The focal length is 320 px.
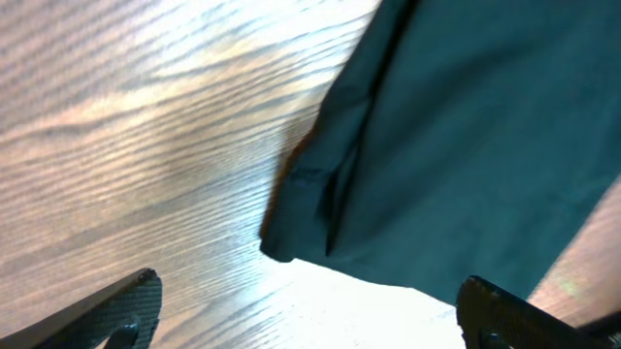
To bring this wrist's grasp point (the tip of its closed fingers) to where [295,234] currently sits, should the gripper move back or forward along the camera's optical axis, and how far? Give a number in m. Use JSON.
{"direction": "forward", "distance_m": 0.120}

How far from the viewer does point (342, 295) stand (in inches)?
10.19

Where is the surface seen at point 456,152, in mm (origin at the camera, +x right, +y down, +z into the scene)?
(98, -15, 213)

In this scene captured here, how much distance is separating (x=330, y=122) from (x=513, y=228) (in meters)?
0.178

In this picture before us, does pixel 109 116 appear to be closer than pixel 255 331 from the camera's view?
Yes

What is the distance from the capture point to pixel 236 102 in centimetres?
18.9

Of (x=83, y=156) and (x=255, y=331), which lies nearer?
(x=83, y=156)

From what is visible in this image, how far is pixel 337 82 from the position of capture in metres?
0.193

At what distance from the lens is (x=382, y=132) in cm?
20.0

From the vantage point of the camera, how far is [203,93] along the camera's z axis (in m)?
0.184

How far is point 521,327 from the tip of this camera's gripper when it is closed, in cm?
5.4

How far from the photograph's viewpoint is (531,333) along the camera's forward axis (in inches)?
2.54

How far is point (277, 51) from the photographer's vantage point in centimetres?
18.2

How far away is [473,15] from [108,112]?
223 mm

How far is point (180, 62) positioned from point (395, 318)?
0.262 meters

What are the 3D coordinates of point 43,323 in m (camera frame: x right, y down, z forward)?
(-0.053, 0.029, 0.061)

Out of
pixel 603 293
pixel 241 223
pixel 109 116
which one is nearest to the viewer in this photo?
pixel 109 116

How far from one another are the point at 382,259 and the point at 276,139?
0.118 metres

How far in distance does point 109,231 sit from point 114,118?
0.077 metres

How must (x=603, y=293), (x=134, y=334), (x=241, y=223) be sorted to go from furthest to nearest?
(x=603, y=293), (x=241, y=223), (x=134, y=334)

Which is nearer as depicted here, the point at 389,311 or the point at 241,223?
the point at 241,223

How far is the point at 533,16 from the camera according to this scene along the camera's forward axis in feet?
0.628

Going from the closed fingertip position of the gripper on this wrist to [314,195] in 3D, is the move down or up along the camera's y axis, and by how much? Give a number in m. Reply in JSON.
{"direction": "up", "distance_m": 0.021}

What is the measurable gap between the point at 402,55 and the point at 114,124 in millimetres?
175

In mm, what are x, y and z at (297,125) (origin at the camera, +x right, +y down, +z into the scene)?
(-9, -32, 200)

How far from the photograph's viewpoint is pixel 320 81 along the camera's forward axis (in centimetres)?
19.2

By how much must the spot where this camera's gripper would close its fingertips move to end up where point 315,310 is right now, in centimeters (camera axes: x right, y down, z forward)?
(0.4, 7.9, 16.6)
